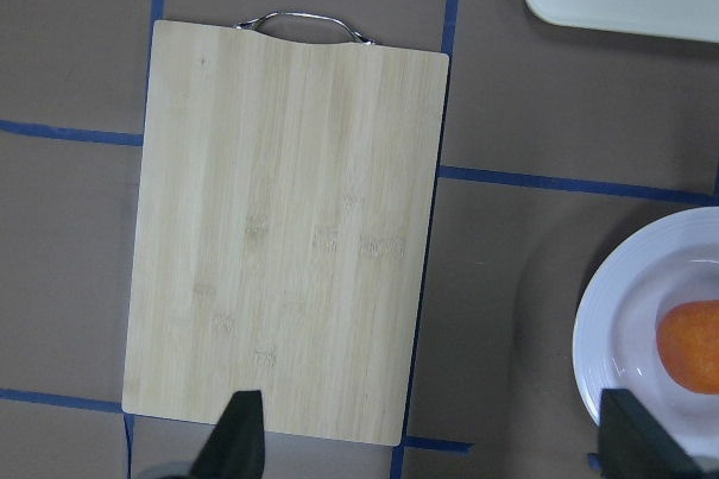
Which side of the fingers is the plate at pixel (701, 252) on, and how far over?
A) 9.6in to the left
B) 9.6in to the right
B
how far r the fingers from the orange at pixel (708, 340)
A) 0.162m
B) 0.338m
B
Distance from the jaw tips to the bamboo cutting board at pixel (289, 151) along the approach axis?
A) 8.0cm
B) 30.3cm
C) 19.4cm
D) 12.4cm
B
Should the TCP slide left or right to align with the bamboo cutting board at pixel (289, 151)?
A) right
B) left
B
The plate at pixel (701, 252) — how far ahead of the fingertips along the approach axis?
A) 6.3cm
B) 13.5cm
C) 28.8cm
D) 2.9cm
C
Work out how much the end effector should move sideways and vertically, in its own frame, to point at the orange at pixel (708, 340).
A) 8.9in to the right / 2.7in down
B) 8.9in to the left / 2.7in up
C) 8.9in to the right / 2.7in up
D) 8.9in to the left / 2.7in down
A
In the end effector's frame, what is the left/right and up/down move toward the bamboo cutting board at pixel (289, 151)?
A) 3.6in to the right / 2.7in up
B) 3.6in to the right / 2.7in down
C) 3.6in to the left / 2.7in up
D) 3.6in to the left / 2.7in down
C
